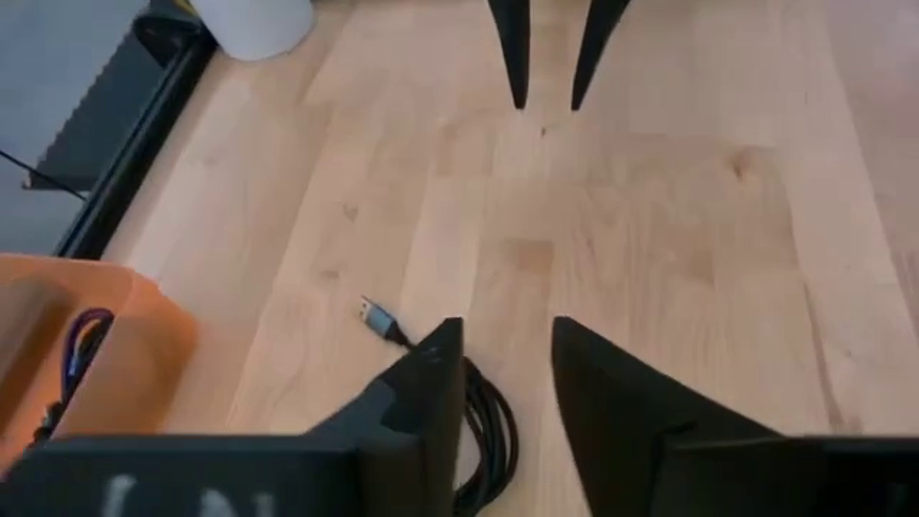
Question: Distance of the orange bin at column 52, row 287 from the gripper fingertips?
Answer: around 343 mm

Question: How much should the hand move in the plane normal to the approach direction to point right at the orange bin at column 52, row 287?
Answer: 283 mm left, 64 mm down

